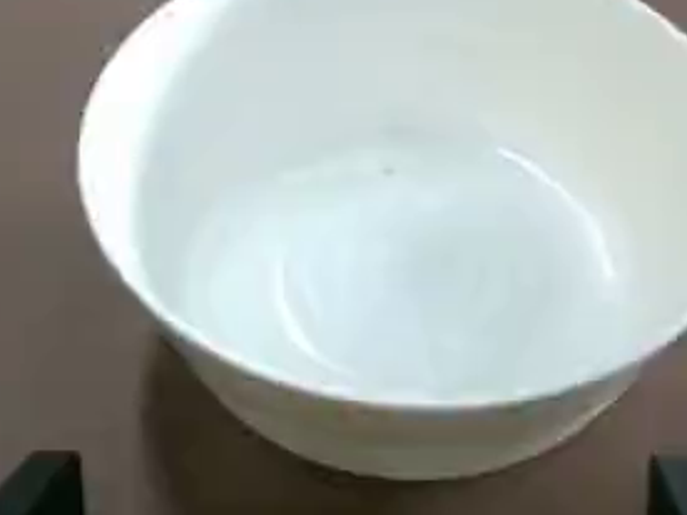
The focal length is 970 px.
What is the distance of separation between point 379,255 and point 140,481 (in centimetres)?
6.5

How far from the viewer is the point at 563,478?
7.07 inches

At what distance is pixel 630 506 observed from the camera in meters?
0.176

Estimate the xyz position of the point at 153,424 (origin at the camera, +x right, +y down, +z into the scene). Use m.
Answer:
(-0.035, 0.031, 0.188)

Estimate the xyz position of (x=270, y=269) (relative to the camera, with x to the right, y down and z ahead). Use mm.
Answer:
(-15, 2, 204)

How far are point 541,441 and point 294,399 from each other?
0.049 meters

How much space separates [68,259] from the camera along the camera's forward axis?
213mm

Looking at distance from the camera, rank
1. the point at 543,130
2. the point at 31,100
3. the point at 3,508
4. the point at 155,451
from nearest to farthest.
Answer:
the point at 3,508 → the point at 155,451 → the point at 543,130 → the point at 31,100

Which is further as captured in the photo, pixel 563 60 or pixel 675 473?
pixel 563 60

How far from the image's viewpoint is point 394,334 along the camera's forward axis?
0.194 metres

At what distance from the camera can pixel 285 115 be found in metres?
0.213

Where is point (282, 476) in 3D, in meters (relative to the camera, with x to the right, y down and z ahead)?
(-0.011, 0.039, 0.181)

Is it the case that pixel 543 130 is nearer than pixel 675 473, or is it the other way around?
pixel 675 473

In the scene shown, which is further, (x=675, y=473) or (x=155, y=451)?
(x=155, y=451)

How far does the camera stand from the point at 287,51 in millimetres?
208

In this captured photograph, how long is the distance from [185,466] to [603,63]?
11.5cm

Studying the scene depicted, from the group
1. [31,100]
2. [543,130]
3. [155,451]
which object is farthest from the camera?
[31,100]

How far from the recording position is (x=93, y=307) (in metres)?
0.205

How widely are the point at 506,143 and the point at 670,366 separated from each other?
0.061 meters

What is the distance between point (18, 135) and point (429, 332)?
113mm

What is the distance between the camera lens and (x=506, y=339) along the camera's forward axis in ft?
0.632

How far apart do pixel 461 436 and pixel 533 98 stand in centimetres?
8.9

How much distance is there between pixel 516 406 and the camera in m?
0.142
